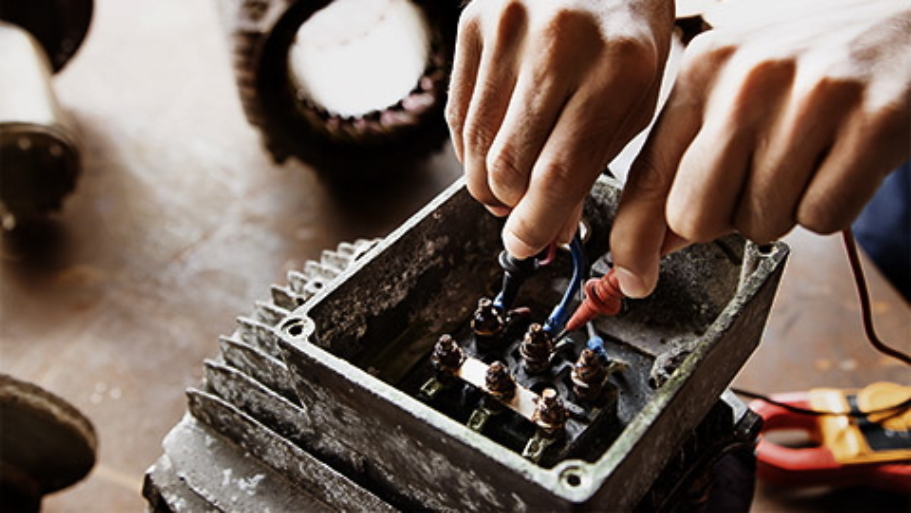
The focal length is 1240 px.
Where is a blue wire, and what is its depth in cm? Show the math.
Position in the image: (570, 291)
Opposite edges: (553, 335), (577, 232)
Apparent span = √((577 − 553)² + (335 − 232)²) = 106 px
Actual span ≈ 3.6 cm
Distance = focal length × actual span / apparent span = 1240 × 3.6 / 106 = 42.1 cm
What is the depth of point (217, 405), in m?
0.445
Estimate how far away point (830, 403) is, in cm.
55.6
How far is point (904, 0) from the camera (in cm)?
34.0
